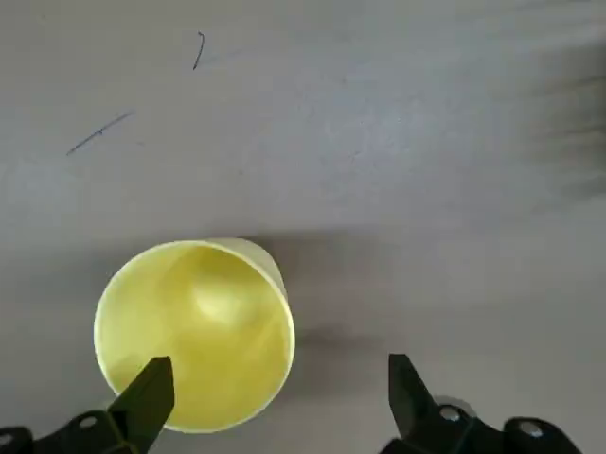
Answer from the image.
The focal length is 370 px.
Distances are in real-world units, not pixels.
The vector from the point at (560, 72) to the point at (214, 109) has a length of 7.7 in.
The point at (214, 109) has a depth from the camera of 8.2 in.
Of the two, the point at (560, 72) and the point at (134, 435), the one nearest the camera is the point at (134, 435).
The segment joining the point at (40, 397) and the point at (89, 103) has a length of 7.2 in.
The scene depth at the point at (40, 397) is 9.0 in.
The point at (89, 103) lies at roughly 8.2 in from the camera.
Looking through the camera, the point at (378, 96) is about 8.1 in away.
